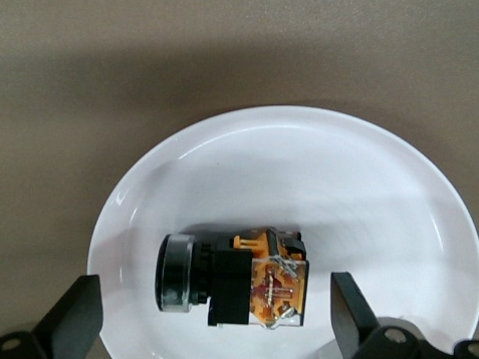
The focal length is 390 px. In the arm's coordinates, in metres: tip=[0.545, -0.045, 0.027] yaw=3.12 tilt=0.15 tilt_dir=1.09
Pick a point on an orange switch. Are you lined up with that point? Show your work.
Orange switch: at (234, 283)
Spot straight below the gripper: (217, 271)
Gap right in the image ~ 0.008 m
Gap up in the image ~ -0.005 m
Image right, in the arm's axes = (cos(yaw), sin(yaw)) = (cos(3.12), sin(3.12)) = (-1.000, 0.022)
Image up, in the arm's axes = (-sin(yaw), cos(yaw)) = (-0.022, -1.000)
Move = gap right * image right + gap up * image up = 0.008 * (-1.000, 0.022) + (-0.005) * (-0.022, -1.000) = (-0.008, 0.005) m
Goal = tip + move = (0.545, -0.045) + (-0.008, 0.005) = (0.537, -0.040) m
Distance to move = sqrt((-0.008)**2 + 0.005**2) = 0.009 m
Lined up (within 0.02 m)? 0.009 < 0.02, so yes
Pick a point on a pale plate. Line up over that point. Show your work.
Pale plate: at (320, 166)
Spot straight below the gripper: (217, 271)
Gap right in the image ~ 0.047 m
Gap up in the image ~ 0.040 m
Image right, in the arm's axes = (cos(yaw), sin(yaw)) = (cos(3.12), sin(3.12)) = (-1.000, 0.022)
Image up, in the arm's axes = (-sin(yaw), cos(yaw)) = (-0.022, -1.000)
Move = gap right * image right + gap up * image up = 0.047 * (-1.000, 0.022) + 0.040 * (-0.022, -1.000) = (-0.048, -0.039) m
Goal = tip + move = (0.545, -0.045) + (-0.048, -0.039) = (0.497, -0.084) m
Distance to move = sqrt((-0.048)**2 + (-0.039)**2) = 0.062 m
Lined up before the move (within 0.02 m)? 0.062 >= 0.02, so no
